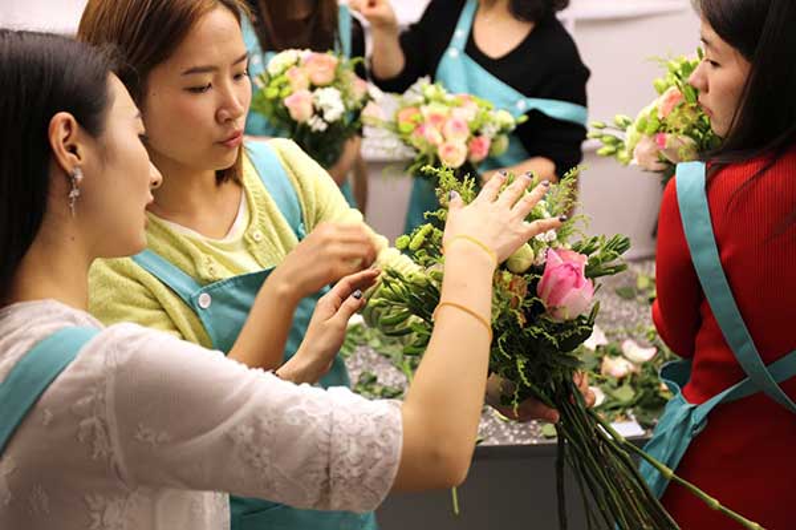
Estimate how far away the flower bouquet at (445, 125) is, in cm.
263.3
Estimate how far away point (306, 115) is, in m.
2.660
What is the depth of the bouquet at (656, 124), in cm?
201.2
